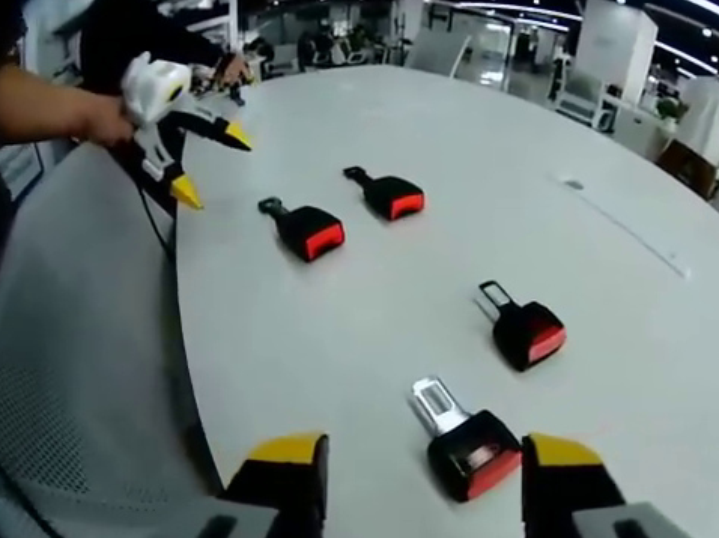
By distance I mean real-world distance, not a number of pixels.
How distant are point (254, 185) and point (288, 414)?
0.361 m

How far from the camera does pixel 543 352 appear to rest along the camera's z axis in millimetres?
205

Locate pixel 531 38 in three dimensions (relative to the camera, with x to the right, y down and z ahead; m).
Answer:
(2.214, -3.382, 3.131)

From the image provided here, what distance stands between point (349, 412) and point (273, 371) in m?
0.069

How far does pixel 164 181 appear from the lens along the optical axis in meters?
0.324

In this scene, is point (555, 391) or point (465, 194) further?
point (465, 194)

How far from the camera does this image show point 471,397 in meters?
0.203

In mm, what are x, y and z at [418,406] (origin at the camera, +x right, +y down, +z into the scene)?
(39, 95, 202)

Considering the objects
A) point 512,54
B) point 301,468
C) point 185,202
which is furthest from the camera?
point 512,54

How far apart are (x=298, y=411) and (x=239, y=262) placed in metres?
0.183

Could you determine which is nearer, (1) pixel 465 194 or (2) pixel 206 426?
(2) pixel 206 426

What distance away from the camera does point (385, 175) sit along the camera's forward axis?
18.03 inches

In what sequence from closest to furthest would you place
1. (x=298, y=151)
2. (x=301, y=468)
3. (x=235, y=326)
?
(x=301, y=468)
(x=235, y=326)
(x=298, y=151)

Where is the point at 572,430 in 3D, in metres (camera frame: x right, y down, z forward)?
(0.151, 0.116, 0.170)

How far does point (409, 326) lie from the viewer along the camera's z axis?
0.254 meters

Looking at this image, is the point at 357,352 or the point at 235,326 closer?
the point at 357,352

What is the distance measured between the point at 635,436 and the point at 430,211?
0.329 meters

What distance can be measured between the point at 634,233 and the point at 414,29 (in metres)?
4.883

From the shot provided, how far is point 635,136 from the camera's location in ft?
5.909

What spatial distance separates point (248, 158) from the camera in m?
0.550

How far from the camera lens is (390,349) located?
23.9cm

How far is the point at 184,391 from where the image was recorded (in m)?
0.232

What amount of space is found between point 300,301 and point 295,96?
0.936 meters
